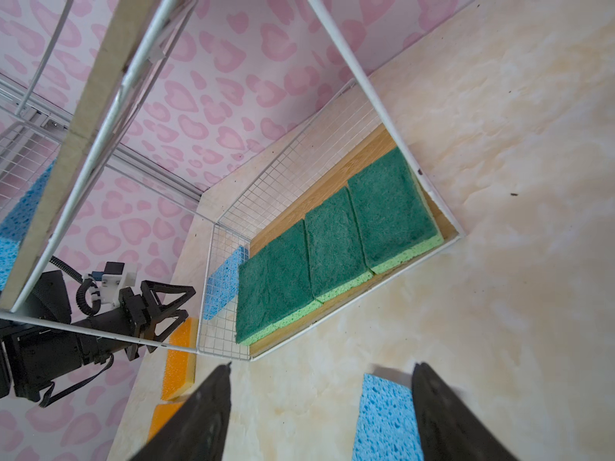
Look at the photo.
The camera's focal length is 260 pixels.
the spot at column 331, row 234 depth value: 30 cm
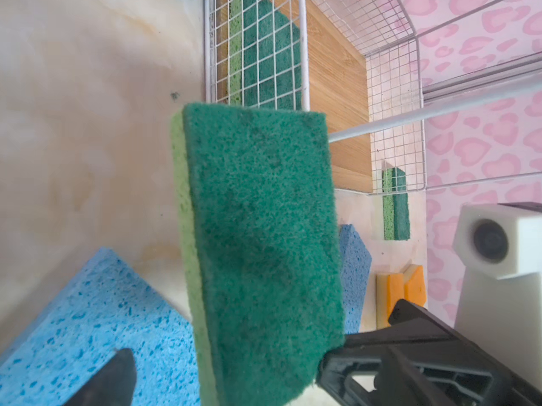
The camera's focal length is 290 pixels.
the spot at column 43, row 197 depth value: 13 cm
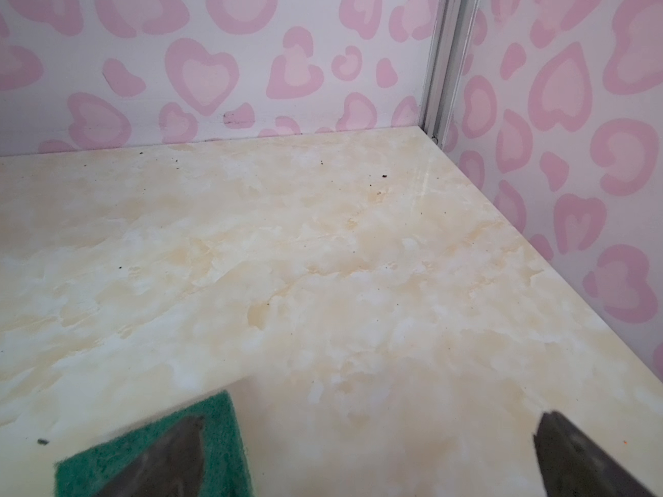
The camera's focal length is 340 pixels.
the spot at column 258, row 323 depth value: 24 cm
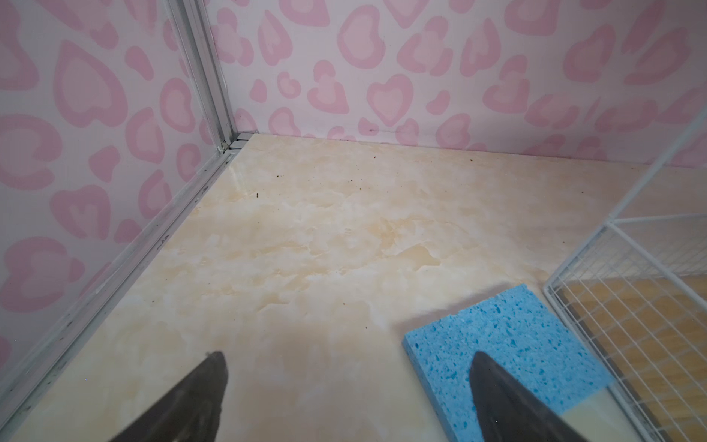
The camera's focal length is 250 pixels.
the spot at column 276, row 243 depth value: 26 cm
